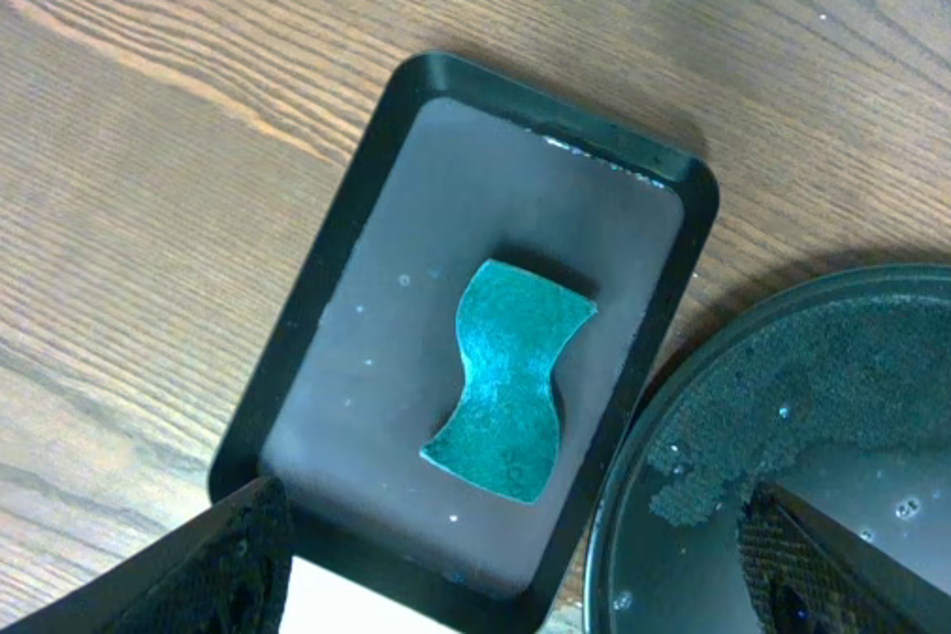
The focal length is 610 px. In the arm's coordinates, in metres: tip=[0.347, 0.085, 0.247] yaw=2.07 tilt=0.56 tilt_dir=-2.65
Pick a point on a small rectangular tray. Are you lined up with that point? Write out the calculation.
Small rectangular tray: at (513, 559)
Where the gripper would land: (510, 405)
Offset right in the image ≈ 0.002 m
Offset up in the image ≈ -0.088 m
Image right, in the arm's axes = (cos(yaw), sin(yaw)) = (cos(2.07), sin(2.07)) = (-0.479, 0.878)
Image up, in the arm's axes = (-sin(yaw), cos(yaw)) = (-0.878, -0.479)
Move = offset right · image right + offset up · image up = 0.002 · (-0.479, 0.878) + (-0.088) · (-0.878, -0.479) = (0.076, 0.044) m
Target = tip + move = (0.347, 0.085) + (0.076, 0.044) = (0.423, 0.129) m
Length of the move = √(0.076² + 0.044²) = 0.088 m
Lined up (within 0.02 m)? 0.088 ≥ 0.02, so no
